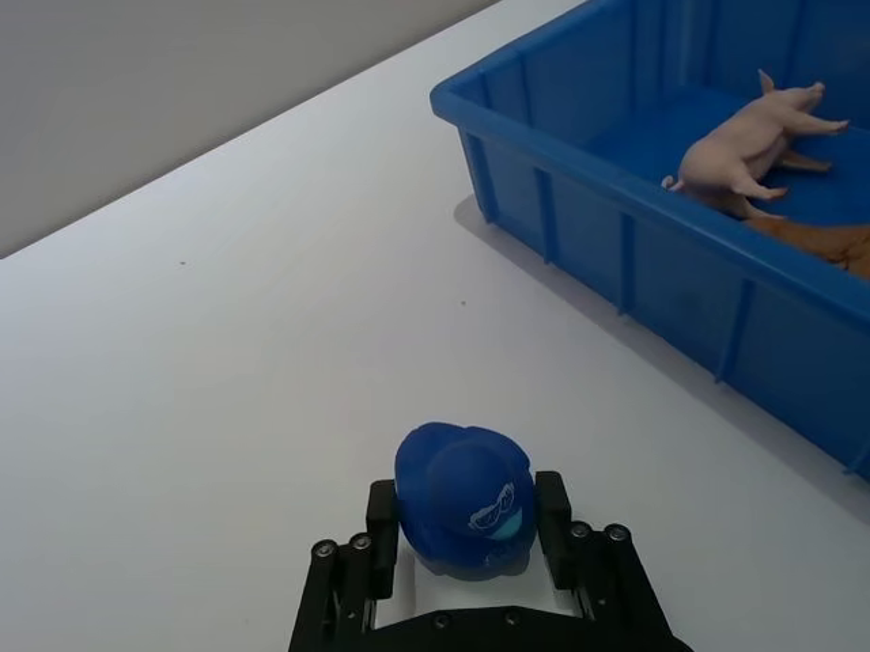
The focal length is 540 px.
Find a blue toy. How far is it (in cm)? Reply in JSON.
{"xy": [462, 499], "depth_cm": 14.0}
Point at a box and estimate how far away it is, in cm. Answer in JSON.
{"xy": [620, 253], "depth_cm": 19.0}
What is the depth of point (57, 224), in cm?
40.0
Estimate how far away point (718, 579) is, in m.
0.152
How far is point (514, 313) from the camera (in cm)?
23.4
